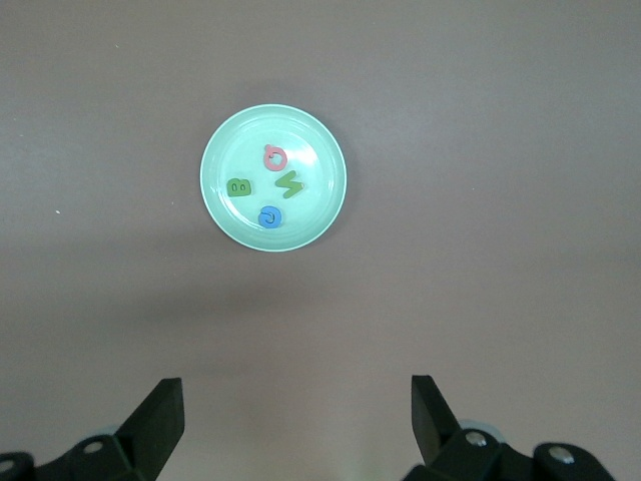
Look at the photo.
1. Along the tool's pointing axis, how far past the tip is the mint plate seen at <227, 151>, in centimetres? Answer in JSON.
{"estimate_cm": 39.3}
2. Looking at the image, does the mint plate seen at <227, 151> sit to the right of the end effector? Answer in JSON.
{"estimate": false}
